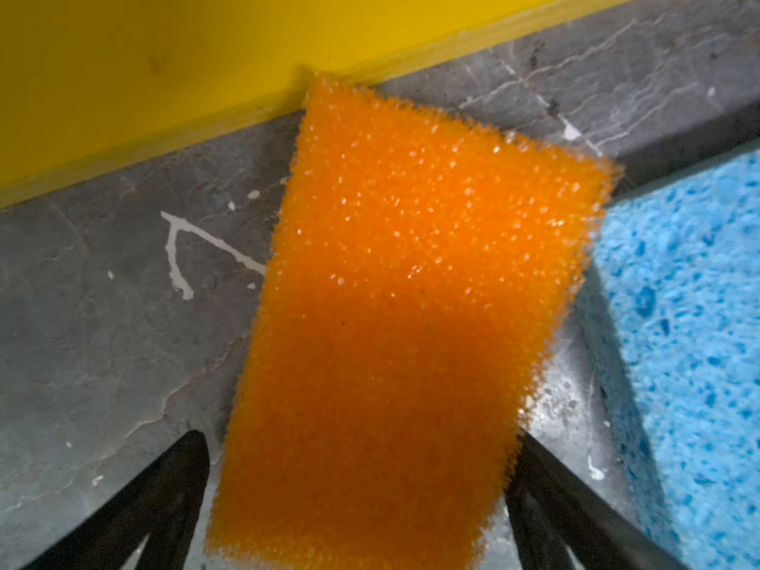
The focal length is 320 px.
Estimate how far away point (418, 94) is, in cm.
8.8
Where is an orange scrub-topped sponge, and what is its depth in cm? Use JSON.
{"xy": [406, 321], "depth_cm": 7.5}
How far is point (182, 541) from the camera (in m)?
0.083
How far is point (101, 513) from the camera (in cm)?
6.4
